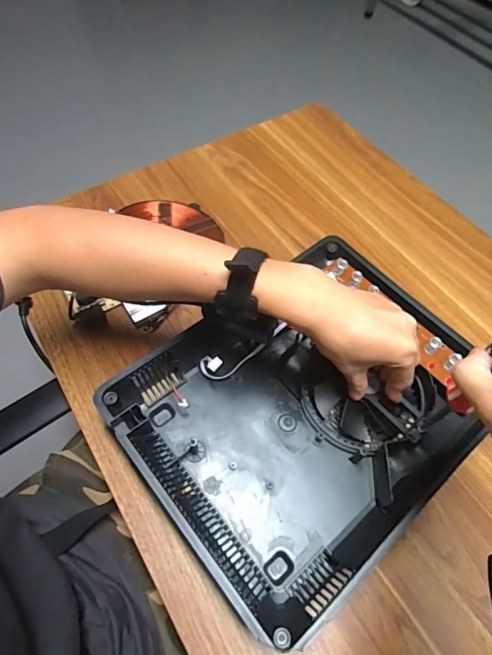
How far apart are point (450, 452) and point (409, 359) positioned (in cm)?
12.0

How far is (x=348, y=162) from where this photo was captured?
0.68m

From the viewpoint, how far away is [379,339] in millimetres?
342

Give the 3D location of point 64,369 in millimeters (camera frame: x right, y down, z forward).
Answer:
(-209, 48, 477)

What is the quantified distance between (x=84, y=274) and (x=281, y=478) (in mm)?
261

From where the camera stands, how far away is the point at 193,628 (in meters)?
0.36

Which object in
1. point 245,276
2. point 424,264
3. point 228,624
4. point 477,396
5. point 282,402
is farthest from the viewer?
point 424,264

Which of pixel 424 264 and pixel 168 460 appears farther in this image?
pixel 424 264

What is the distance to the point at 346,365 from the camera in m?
0.36

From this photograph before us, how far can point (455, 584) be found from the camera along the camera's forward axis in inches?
15.07

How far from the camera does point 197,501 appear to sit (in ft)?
1.28

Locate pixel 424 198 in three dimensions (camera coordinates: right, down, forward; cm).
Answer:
(26.8, -19.5, 62.8)

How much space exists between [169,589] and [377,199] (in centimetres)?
56.8

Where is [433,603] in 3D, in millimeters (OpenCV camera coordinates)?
(166, 244, 375)

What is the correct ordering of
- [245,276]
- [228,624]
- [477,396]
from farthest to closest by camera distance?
[228,624] → [245,276] → [477,396]

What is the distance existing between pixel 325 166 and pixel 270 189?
111 mm

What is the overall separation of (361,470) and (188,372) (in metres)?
0.20

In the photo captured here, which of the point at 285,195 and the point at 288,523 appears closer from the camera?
the point at 288,523

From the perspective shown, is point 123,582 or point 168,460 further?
point 123,582

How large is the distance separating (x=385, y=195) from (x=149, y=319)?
40.3 centimetres

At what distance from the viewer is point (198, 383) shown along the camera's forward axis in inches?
17.85

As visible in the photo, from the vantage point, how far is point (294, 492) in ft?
1.31

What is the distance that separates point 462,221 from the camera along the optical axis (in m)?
0.60
